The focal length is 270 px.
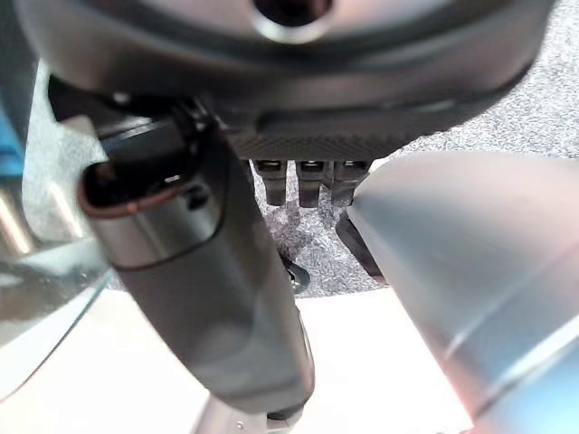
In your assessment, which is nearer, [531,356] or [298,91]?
[298,91]

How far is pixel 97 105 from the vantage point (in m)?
0.053

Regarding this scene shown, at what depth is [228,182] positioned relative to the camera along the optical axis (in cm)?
6.7

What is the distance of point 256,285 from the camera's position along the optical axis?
79 millimetres

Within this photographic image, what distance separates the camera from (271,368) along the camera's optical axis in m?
0.095

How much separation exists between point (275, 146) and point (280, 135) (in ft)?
0.053

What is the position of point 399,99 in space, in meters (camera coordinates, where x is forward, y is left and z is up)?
(0.056, -0.023, 0.025)

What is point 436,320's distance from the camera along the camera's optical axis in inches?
4.47

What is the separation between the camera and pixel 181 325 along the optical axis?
75mm

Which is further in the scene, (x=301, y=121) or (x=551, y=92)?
(x=551, y=92)

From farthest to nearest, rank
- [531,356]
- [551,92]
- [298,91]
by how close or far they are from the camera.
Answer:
[551,92], [531,356], [298,91]

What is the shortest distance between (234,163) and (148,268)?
0.107 ft

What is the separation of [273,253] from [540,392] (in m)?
0.092

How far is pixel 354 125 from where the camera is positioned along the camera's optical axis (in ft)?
0.204

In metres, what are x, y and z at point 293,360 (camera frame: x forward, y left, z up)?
(0.100, -0.002, -0.050)

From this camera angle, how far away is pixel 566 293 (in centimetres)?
8.9

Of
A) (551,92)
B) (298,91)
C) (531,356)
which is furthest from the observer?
(551,92)

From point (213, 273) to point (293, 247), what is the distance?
0.555 metres

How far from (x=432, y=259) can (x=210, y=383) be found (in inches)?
4.41

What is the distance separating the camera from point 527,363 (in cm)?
8.6

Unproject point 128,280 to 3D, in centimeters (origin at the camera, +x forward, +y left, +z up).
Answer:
(6.6, 3.8, -1.4)

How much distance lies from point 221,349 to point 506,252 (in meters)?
0.118

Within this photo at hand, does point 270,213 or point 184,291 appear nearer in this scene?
point 184,291
